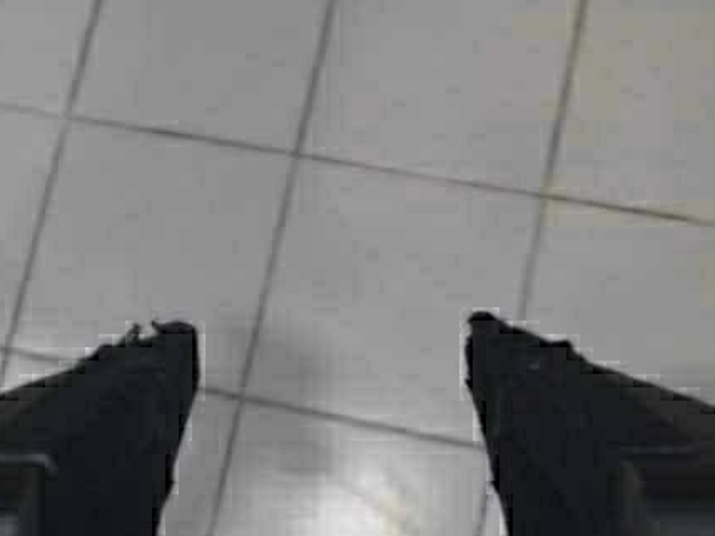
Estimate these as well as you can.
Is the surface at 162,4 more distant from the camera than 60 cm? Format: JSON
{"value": true}
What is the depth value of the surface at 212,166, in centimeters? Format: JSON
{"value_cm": 122.7}
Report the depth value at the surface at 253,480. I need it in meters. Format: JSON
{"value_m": 1.146}
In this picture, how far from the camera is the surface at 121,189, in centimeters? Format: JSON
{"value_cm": 123.7}
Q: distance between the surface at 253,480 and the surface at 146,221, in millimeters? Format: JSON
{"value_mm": 314}
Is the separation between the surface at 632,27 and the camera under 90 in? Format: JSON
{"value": true}
